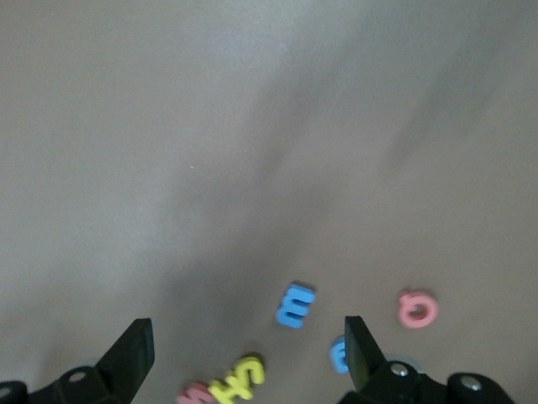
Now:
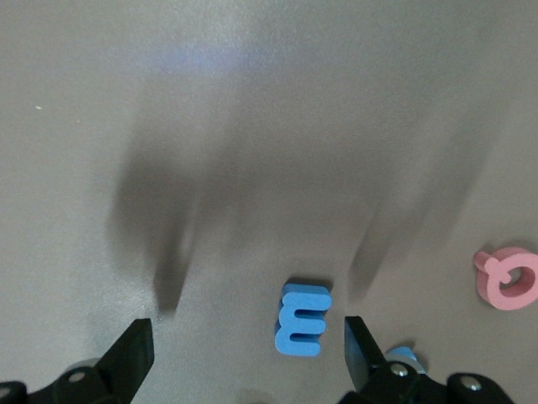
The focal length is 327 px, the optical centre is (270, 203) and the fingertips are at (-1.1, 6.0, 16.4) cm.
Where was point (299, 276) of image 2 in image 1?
[299, 281]
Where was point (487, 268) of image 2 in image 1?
[403, 300]
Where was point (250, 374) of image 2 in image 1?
[257, 331]
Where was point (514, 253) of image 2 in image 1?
[420, 295]
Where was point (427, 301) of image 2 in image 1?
[366, 312]
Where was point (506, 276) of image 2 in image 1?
[413, 307]
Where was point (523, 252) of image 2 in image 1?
[425, 295]
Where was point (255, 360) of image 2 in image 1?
[261, 323]
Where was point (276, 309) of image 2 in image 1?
[281, 296]
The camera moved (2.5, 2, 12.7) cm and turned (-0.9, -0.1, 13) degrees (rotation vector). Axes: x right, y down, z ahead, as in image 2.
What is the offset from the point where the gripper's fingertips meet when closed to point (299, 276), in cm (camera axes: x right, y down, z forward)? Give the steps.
In image 1: (299, 281)
Lens distortion: small, but the shift is too small to rely on once the turn is undone
Depth: about 15.9 cm
Right of the camera = (x - centre x) * depth / focal length = (299 - 270) * 15.9 / 327 = 1.4 cm
Down from the camera = (y - centre y) * depth / focal length = (276 - 203) * 15.9 / 327 = 3.5 cm
Offset = (right, down, depth) - fingertips = (1.4, 3.5, 15.9) - (-1.1, 6.0, 16.4) = (2.5, -2.5, -0.5) cm
If I closed now, would that point be between the fingertips? no
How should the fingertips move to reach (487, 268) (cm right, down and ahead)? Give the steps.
In image 1: (403, 300)
Lens distortion: small
Corrected for the turn = (403, 300) rotated by (0.9, 0.1, -13) degrees = (421, 262)
Shift in x = 421 - 487 = -66 px
Pixels from centre = 421 - 270 = 151 px
Depth = (focal length * move right - pixels from centre * move ahead) / shift = (327 * 2.5 - 151 * 12.7) / (-66) = (817.5 - 1917.7) / (-66) = -1100.2 / (-66) = 16.7 cm
Right of the camera: about 11.3 cm
Down from the camera: about 3.4 cm
Offset = (right, down, depth) - fingertips = (11.3, 3.4, 16.7) - (-1.1, 6.0, 16.4) = (12.4, -2.6, 0.3) cm
If I closed now, would that point be between the fingertips? no
